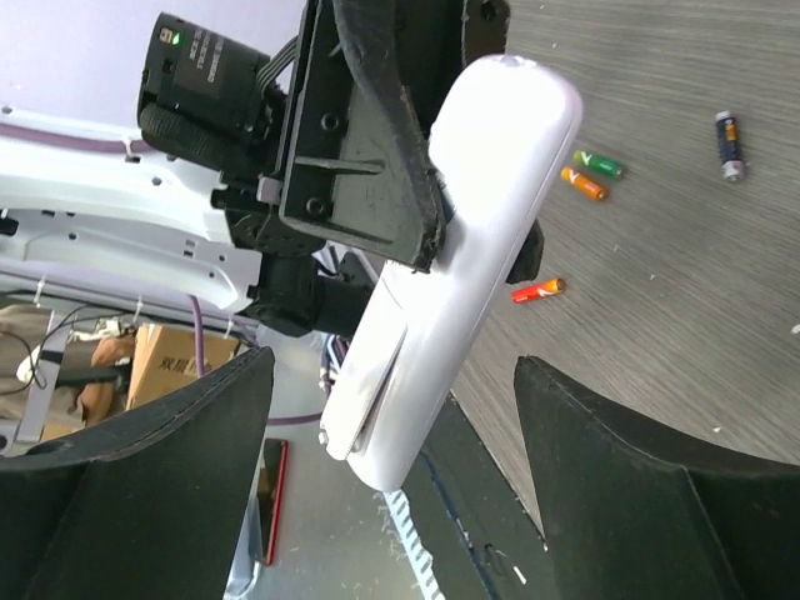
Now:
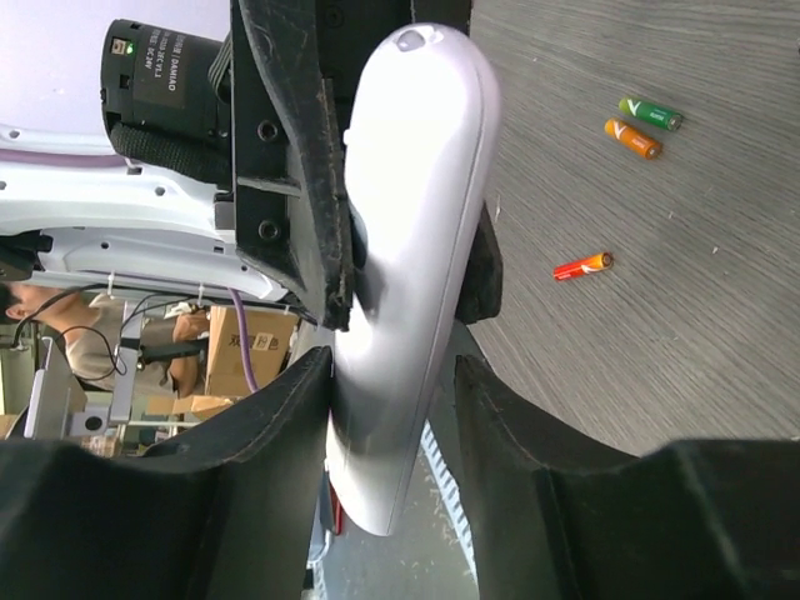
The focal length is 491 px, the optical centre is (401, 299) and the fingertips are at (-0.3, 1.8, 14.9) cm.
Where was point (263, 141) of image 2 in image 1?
[324, 130]
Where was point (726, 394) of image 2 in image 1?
[662, 396]
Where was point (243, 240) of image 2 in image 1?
[292, 209]
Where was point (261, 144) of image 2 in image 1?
[322, 132]
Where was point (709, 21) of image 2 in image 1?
[647, 97]
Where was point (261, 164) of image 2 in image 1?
[319, 149]
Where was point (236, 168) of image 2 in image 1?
[296, 149]
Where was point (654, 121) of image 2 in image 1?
[603, 171]
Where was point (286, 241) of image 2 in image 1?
[328, 219]
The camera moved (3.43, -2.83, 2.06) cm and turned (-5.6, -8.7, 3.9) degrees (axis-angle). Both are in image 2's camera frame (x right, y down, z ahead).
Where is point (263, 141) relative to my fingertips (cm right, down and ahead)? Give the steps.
Same point in image 1: (324, 130)
Lens distortion: small
Without the rotation = (324, 130) rotated by (5.6, 8.7, -3.9) degrees = (384, 80)
Disparity in x = 384 − 263 = 121 px
Pixels from centre = 384 − 401 = -17 px
Depth = (focal length × move right − pixels from centre × move ahead) ÷ disparity = (491 × 3.43 − (-17) × 2.06) ÷ 121 = (1684.13 − (-35.02)) ÷ 121 = 1719.15 ÷ 121 = 14.2 cm
Right of the camera = (x − centre x) × depth ÷ focal length = (263 − 401) × 14.2 ÷ 491 = -4.0 cm
Down from the camera = (y − centre y) × depth ÷ focal length = (141 − 299) × 14.2 ÷ 491 = -4.6 cm
From the fingertips = (right, down, depth) − fingertips = (-4.0, -4.6, 14.2) − (-0.3, 1.8, 14.9) = (-3.7, -6.4, -0.7) cm
Would closing now pinch that exact spot? no
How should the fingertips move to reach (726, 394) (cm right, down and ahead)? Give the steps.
Same point in image 1: (662, 396)
Lens distortion: small
Without the rotation = (662, 396) rotated by (5.6, 8.7, -3.9) degrees = (767, 332)
Disparity in y = 332 − 394 = -62 px
Pixels from centre = 332 − 299 = 33 px
Depth = (focal length × move down − pixels from centre × move ahead) ÷ disparity = (491 × (-2.83) − 33 × 2.06) ÷ (-62) = (-1389.53 − 67.98) ÷ (-62) = -1457.51 ÷ (-62) = 23.5 cm
Right of the camera ≈ 15.8 cm
Down from the camera ≈ 4.6 cm
From the fingertips = (right, down, depth) − fingertips = (15.8, 4.6, 23.5) − (-0.3, 1.8, 14.9) = (16.1, 2.8, 8.6) cm
Would closing now pinch that exact spot? no
